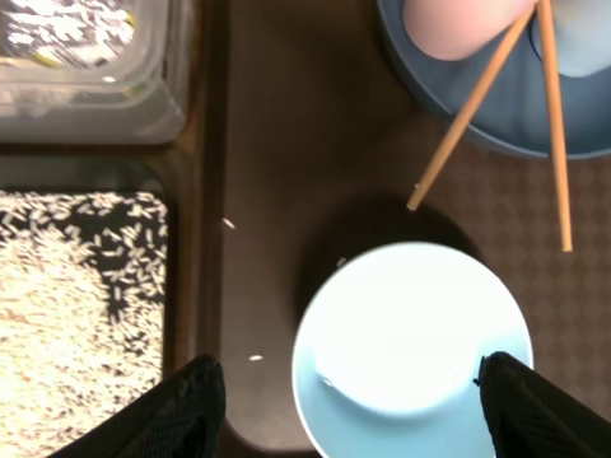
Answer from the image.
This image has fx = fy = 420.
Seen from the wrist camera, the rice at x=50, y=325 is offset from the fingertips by 15.7 centimeters left.
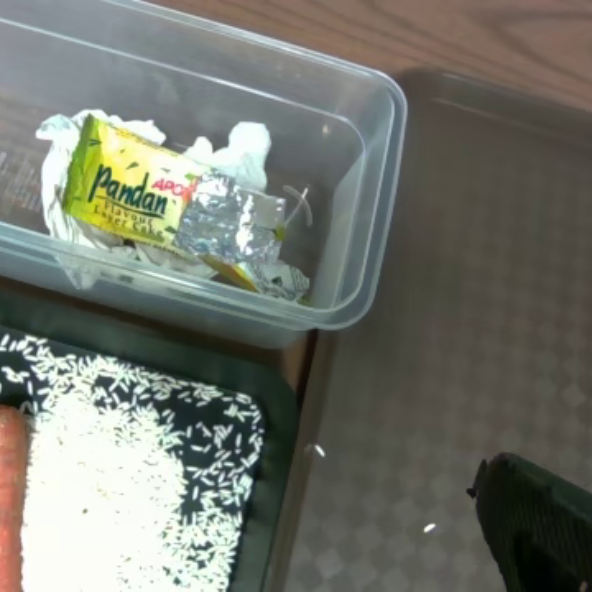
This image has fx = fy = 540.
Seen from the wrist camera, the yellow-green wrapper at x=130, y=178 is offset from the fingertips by 4.7 centimeters left.
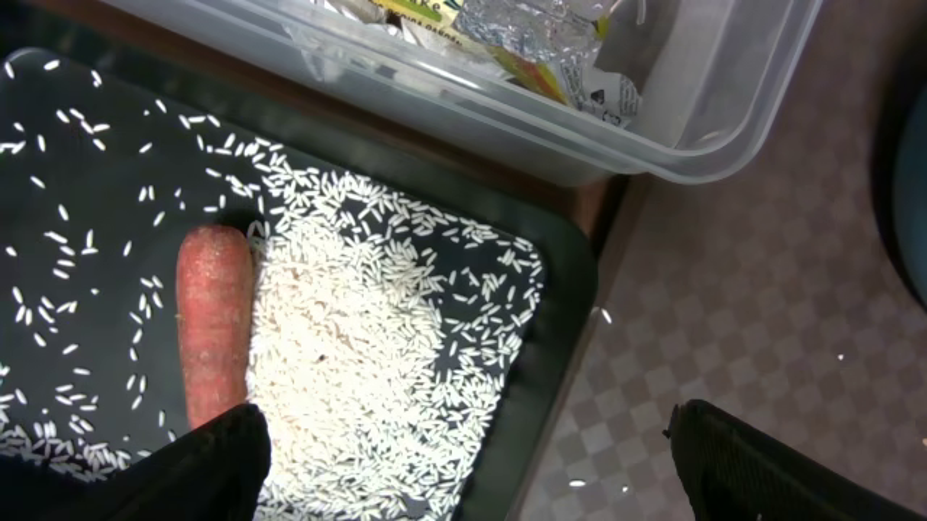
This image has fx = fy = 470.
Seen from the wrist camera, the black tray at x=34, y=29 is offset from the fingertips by 17.9 centimeters left.
